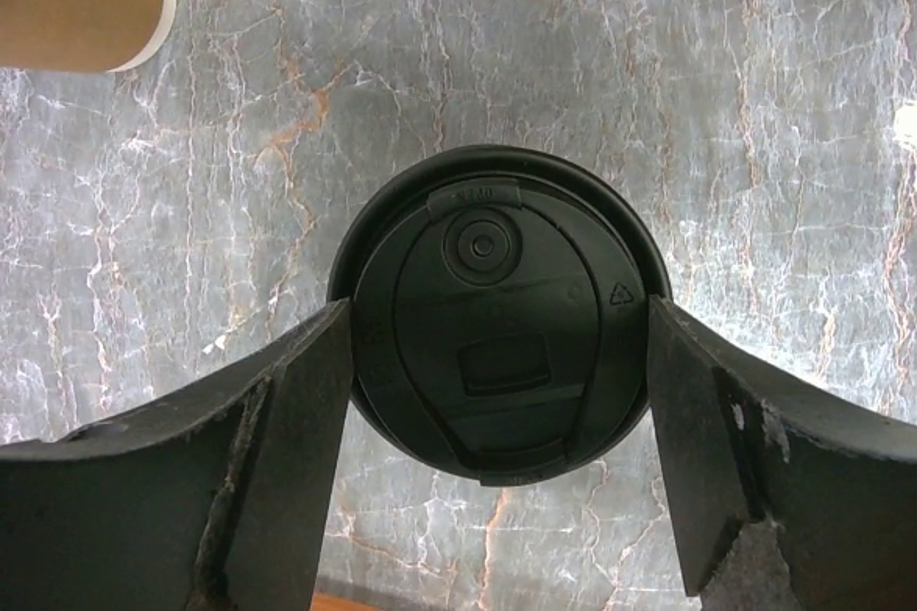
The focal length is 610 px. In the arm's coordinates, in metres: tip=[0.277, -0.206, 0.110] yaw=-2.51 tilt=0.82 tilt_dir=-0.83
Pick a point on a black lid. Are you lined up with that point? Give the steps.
Black lid: at (496, 271)
Spot straight below the gripper: (501, 315)
Offset right in the image ≈ 0.000 m
Offset up in the image ≈ 0.011 m
Image right, in the arm's axes = (cos(yaw), sin(yaw)) = (cos(-2.51), sin(-2.51)) = (-0.807, -0.590)
Image up, in the arm's axes = (-sin(yaw), cos(yaw)) = (0.590, -0.807)
Move = offset right · image right + offset up · image up = 0.000 · (-0.807, -0.590) + 0.011 · (0.590, -0.807) = (0.006, -0.009) m
New position = tip + move = (0.277, -0.206) + (0.006, -0.009) = (0.283, -0.215) m
Length of the move = √(0.006² + (-0.009)²) = 0.011 m
Lined up (within 0.02 m)? 0.011 < 0.02, so yes
